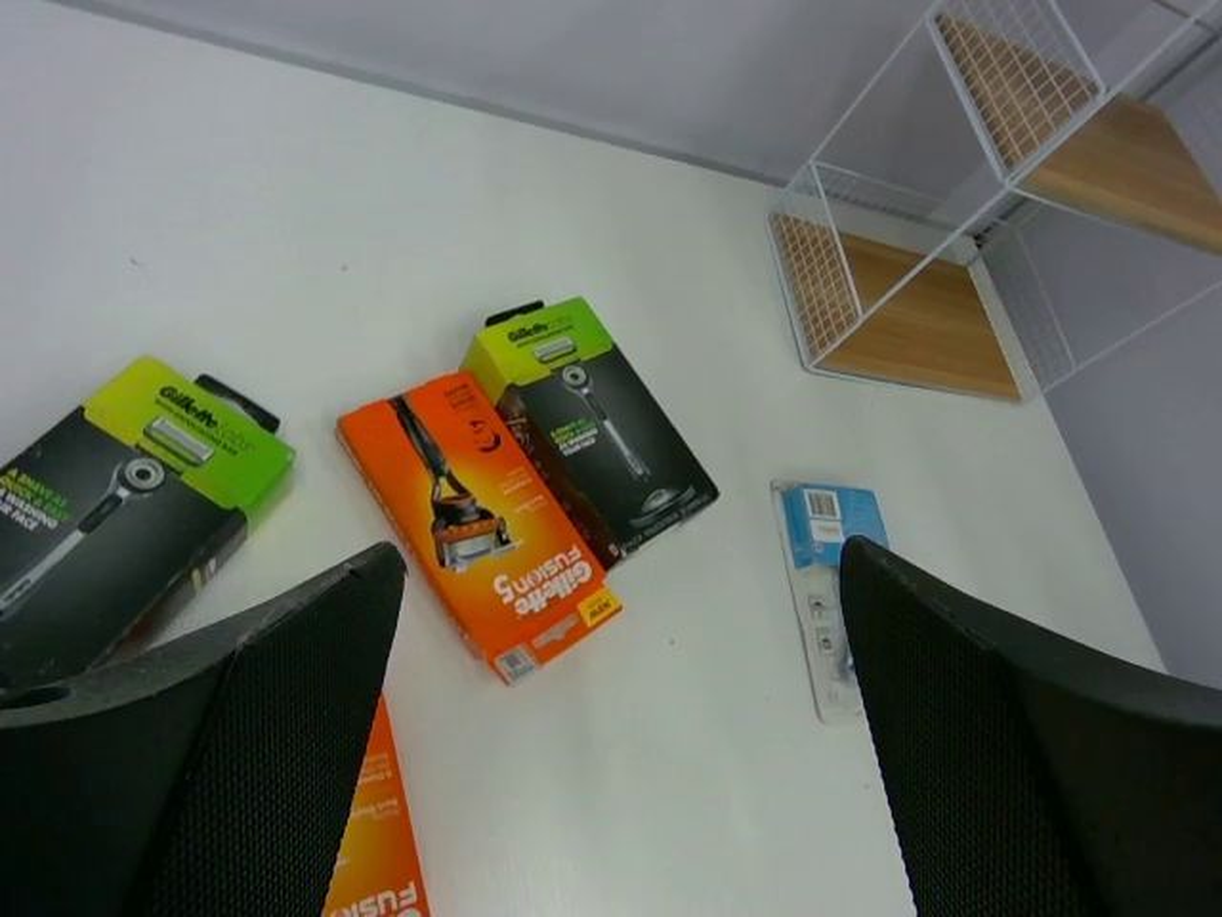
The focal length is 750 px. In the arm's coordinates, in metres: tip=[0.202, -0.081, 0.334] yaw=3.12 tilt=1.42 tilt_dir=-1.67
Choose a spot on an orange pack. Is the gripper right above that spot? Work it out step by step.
Orange pack: pixel (375, 879)
Where the gripper would land: (370, 770)
Gap right in the picture ≈ 0.007 m
Gap up in the picture ≈ -0.054 m
Picture right, in the arm's axes = (cos(yaw), sin(yaw)) = (cos(3.12), sin(3.12)) = (-1.000, 0.022)
Picture up, in the arm's axes = (-sin(yaw), cos(yaw)) = (-0.022, -1.000)
Move = gap right × picture right + gap up × picture up = 0.007 × (-1.000, 0.022) + (-0.054) × (-0.022, -1.000) = (-0.006, 0.054) m
Target = tip + move = (0.202, -0.081) + (-0.006, 0.054) = (0.196, -0.027) m
Length of the move = √((-0.006)² + 0.054²) = 0.054 m
Lined up (within 0.02 m)? 0.054 ≥ 0.02, so no
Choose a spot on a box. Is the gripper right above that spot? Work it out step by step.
Box: pixel (583, 415)
Where the gripper would land: (370, 770)
Gap right in the picture ≈ 0.097 m
Gap up in the picture ≈ 0.223 m
Picture right, in the arm's axes = (cos(yaw), sin(yaw)) = (cos(3.12), sin(3.12)) = (-1.000, 0.022)
Picture up, in the arm's axes = (-sin(yaw), cos(yaw)) = (-0.022, -1.000)
Move = gap right × picture right + gap up × picture up = 0.097 × (-1.000, 0.022) + 0.223 × (-0.022, -1.000) = (-0.102, -0.221) m
Target = tip + move = (0.202, -0.081) + (-0.102, -0.221) = (0.100, -0.302) m
Length of the move = √((-0.102)² + (-0.221)²) = 0.243 m
Lined up (within 0.02 m)? 0.243 ≥ 0.02, so no
